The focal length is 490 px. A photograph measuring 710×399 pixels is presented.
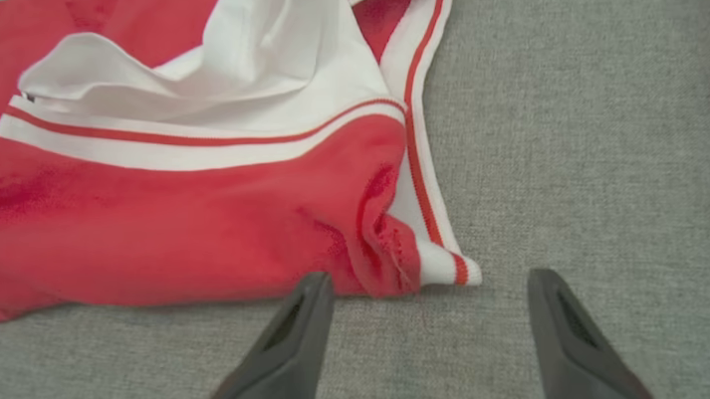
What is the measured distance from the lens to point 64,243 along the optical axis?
16.6cm

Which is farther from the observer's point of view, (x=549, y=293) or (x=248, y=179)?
(x=248, y=179)

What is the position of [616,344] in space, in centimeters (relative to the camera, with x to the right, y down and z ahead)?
(7.1, 3.9, 12.2)

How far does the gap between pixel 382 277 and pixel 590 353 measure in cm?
6.9

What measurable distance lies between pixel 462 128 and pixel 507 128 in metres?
0.015

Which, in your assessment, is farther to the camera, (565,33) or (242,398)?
(565,33)

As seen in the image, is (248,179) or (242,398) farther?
(248,179)

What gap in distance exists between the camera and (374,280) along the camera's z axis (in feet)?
0.455

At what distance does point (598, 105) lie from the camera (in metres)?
0.158

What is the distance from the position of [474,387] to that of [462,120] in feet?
0.297

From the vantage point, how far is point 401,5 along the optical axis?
19.7 cm

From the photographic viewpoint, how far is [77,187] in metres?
0.179

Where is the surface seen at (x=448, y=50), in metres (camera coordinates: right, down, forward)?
(0.036, -0.057, 0.189)

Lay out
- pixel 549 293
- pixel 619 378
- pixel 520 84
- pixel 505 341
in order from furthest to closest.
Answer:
pixel 520 84 > pixel 505 341 > pixel 549 293 > pixel 619 378

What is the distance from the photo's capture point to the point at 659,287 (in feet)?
0.411

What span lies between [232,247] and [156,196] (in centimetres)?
3.7

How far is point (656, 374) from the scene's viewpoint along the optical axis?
116 mm

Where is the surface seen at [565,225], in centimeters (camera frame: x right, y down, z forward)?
(6.4, 0.8, 14.2)

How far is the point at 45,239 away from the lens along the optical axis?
17.0 centimetres

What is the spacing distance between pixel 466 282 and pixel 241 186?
0.073 meters

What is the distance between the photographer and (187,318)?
0.549 feet

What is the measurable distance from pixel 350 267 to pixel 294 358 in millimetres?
59

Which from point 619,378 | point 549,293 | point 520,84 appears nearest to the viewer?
point 619,378
